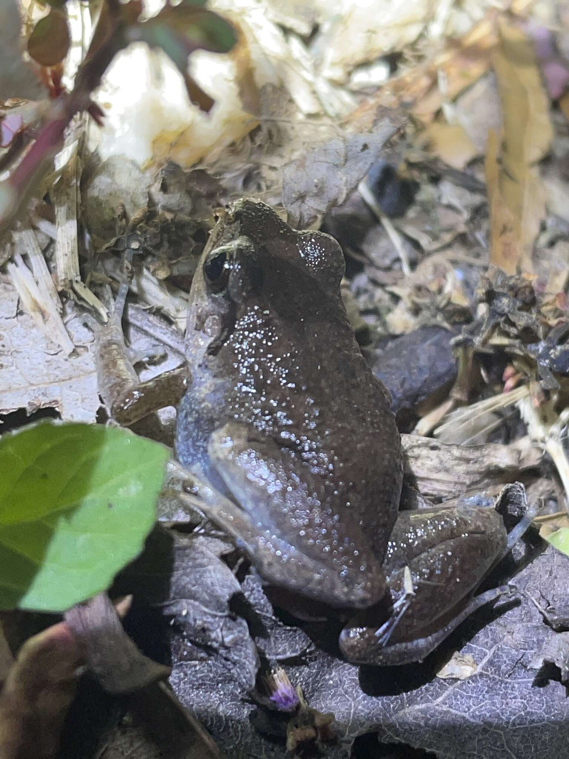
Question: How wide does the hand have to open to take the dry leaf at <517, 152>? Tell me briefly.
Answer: Approximately 0.7 centimetres.

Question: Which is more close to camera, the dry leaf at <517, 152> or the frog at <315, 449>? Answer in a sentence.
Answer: It's the frog.

